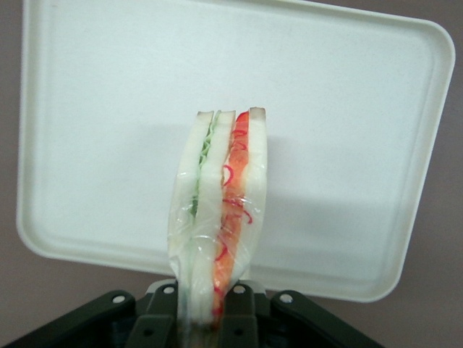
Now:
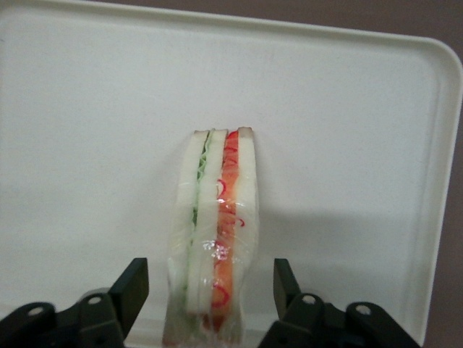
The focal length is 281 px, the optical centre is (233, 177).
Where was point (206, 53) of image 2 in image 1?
[233, 25]
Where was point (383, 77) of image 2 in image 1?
[385, 54]
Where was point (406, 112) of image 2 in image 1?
[402, 86]
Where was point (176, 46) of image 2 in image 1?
[207, 18]
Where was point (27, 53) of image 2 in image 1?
[76, 18]
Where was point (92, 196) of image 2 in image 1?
[130, 147]
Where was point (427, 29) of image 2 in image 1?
[428, 11]
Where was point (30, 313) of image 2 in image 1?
on the gripper
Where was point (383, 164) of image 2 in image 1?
[379, 130]
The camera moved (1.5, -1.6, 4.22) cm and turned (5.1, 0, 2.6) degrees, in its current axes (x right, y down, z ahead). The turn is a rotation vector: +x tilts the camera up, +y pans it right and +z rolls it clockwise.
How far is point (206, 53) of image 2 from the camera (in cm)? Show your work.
In image 1: (233, 25)
Lens distortion: small
Without the rotation = (233, 25) rotated by (-5.1, 0, -2.6) degrees = (227, 56)
Parallax in x = 227 − 206 = 21 px
Pixels from centre = 227 − 233 = -6 px
Depth = (focal length × move right − pixels from centre × move ahead) / parallax = (281 × 1.5 − (-6) × 4.22) / 21 = (421.5 − (-25.32)) / 21 = 446.82 / 21 = 21.3 cm
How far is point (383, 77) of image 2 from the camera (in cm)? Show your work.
In image 1: (385, 54)
Lens distortion: small
Without the rotation = (385, 54) rotated by (-5.1, 0, -2.6) degrees = (375, 76)
Parallax in x = 375 − 383 = -8 px, too small to triangulate
Depth by eye ≈ 22.1 cm
